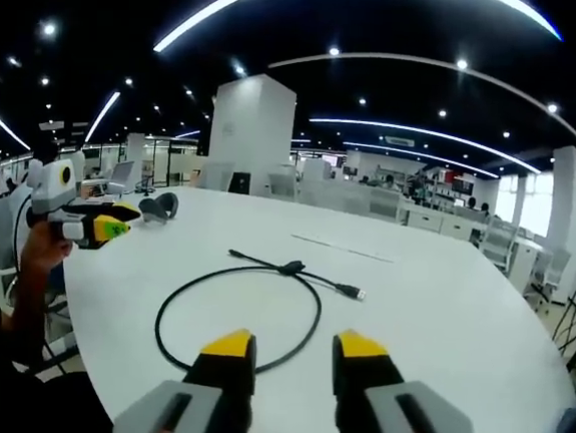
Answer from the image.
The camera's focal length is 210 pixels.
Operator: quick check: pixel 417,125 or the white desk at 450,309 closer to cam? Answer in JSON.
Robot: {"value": "white desk at 450,309"}
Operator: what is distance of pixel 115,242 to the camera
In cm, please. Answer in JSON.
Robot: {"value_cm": 43.9}
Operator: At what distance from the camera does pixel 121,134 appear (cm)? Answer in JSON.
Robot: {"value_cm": 555.0}
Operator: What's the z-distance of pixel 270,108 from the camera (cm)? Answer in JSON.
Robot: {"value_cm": 327.6}
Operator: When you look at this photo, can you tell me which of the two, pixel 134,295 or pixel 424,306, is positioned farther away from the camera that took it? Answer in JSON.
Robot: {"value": "pixel 424,306"}
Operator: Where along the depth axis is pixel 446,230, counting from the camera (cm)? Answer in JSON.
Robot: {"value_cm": 193.4}
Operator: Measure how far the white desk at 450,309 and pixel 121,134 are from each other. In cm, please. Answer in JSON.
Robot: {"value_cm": 892.8}
